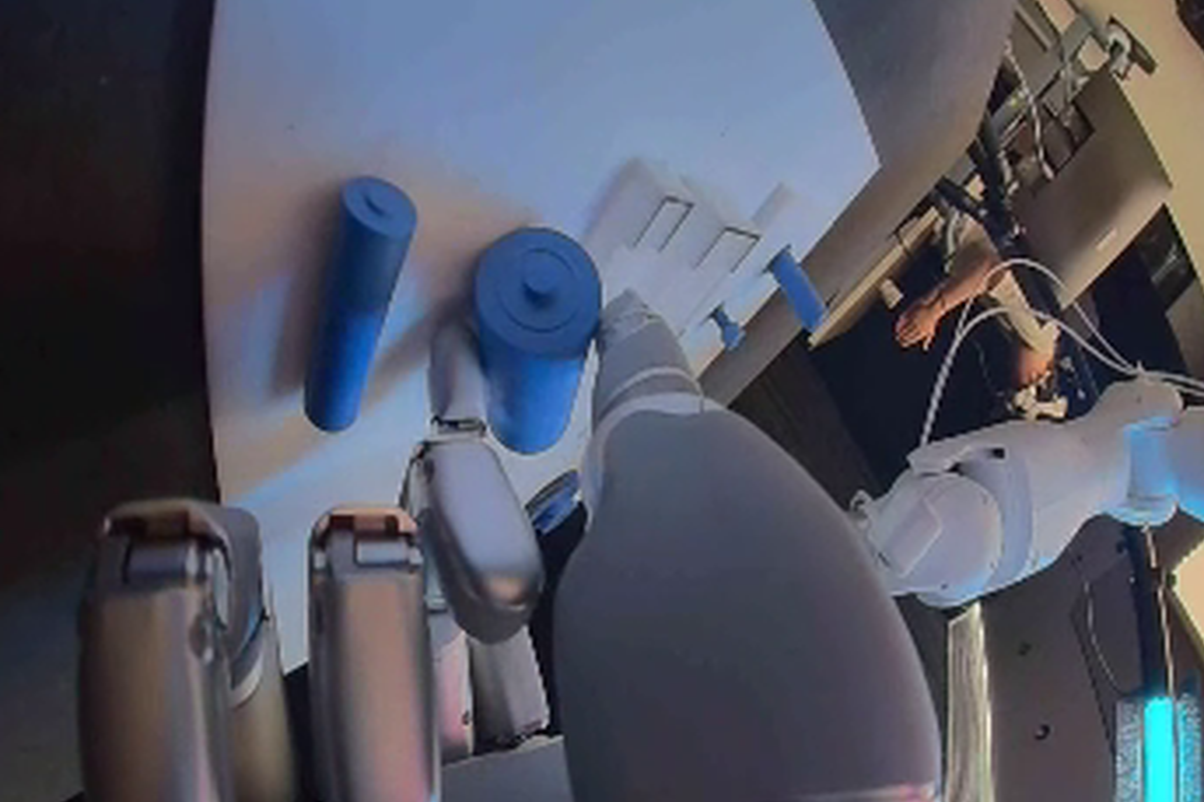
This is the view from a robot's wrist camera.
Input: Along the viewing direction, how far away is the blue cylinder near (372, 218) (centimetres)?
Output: about 7.3 centimetres
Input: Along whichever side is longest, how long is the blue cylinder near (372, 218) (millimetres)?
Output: about 47 millimetres
